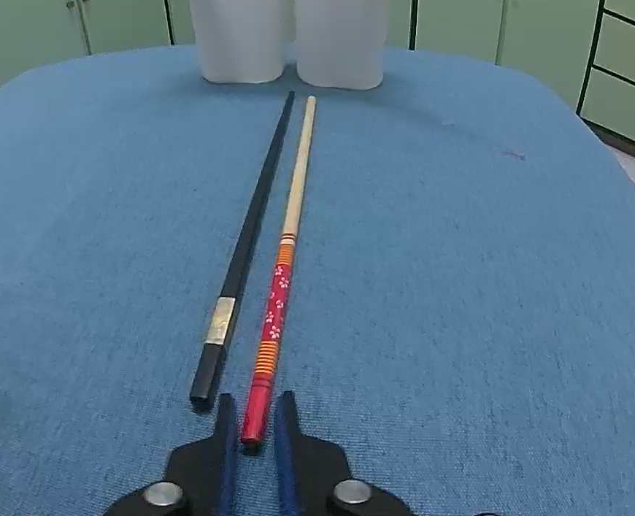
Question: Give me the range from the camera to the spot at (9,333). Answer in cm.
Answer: 14.3 cm

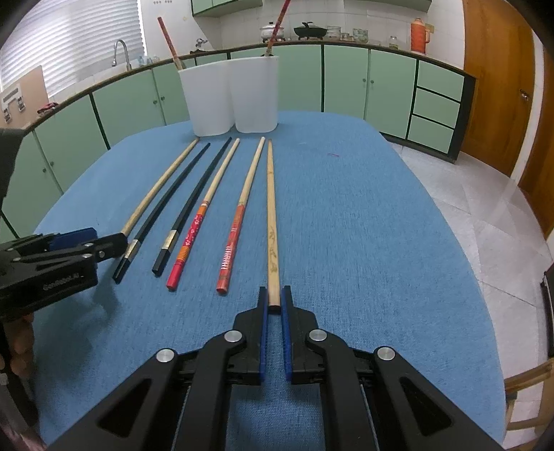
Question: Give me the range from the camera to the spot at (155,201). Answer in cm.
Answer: 21.2 cm

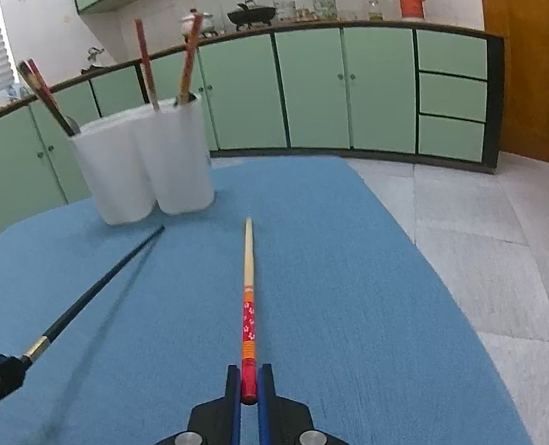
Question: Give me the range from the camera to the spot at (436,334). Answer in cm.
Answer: 19.3 cm

